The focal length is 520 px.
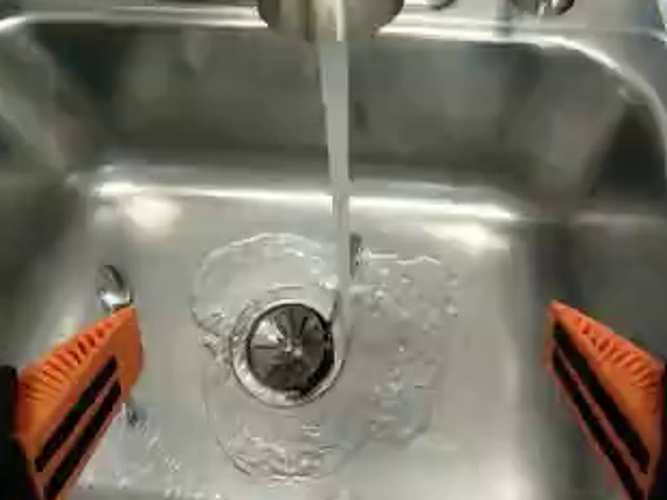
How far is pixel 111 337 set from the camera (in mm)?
164

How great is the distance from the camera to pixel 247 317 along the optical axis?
53.0 cm

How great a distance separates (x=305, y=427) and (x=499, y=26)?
38.8cm

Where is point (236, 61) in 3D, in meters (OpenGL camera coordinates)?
(-0.082, 0.159, -0.421)

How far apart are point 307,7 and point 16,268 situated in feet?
1.389

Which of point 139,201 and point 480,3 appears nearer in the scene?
point 480,3

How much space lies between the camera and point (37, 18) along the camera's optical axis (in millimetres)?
397

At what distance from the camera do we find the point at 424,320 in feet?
1.716

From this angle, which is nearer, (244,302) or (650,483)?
(650,483)

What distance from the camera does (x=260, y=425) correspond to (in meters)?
0.499

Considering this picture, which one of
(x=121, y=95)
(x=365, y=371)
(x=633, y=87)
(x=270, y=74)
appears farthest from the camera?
(x=365, y=371)

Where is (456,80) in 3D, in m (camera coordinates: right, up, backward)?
(0.102, 0.141, -0.416)

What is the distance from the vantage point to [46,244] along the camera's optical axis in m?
0.502

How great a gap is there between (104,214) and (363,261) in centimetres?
27.6

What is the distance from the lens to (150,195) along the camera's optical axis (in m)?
0.551

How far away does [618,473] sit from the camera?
0.141 metres

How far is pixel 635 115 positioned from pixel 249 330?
0.388 metres

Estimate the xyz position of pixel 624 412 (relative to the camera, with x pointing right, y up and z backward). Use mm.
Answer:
(74, -41, -134)

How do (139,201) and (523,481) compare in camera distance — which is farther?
(139,201)

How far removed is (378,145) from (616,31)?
219 millimetres

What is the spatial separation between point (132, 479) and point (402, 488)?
239mm

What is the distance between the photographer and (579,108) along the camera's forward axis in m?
0.402

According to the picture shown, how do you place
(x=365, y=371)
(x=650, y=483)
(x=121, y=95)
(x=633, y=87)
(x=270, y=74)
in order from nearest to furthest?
(x=650, y=483) < (x=633, y=87) < (x=270, y=74) < (x=121, y=95) < (x=365, y=371)
